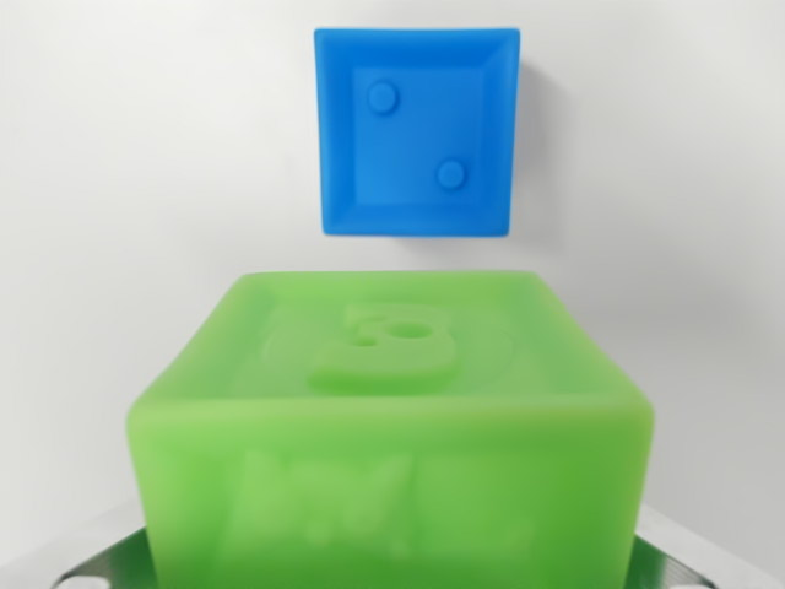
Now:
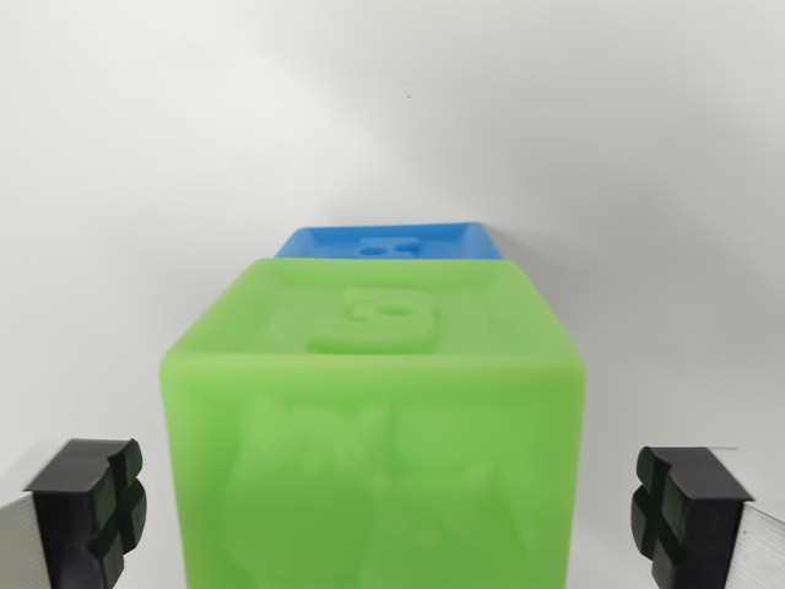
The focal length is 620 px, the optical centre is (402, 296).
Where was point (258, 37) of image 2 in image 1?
out of view
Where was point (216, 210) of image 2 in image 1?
[266, 28]
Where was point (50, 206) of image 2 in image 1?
[124, 20]
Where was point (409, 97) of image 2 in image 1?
out of view
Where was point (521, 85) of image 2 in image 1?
out of view
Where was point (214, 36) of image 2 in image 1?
out of view
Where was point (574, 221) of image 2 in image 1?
[573, 49]
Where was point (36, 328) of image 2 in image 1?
[104, 133]
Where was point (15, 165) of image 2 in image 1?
out of view
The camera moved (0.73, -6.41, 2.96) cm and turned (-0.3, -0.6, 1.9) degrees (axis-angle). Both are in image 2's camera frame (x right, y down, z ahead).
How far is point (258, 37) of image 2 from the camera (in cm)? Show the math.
In image 1: out of view, so can't triangulate
Depth ≈ 16.5 cm
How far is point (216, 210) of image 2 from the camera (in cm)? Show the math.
In image 1: (266, 28)
Lens distortion: small
With the camera's turn undone = (266, 28) rotated by (0.3, 0.6, -1.9) degrees = (264, 29)
Parallax in y = 29 - 210 = -181 px
Pixels from centre = 29 - 296 = -267 px
Depth = (focal length × move down - pixels from centre × move ahead) / parallax = (620 × (-6.41) - (-267) × 2.96) / (-181) = (-3974.2 - (-790.32)) / (-181) = -3183.88 / (-181) = 17.6 cm
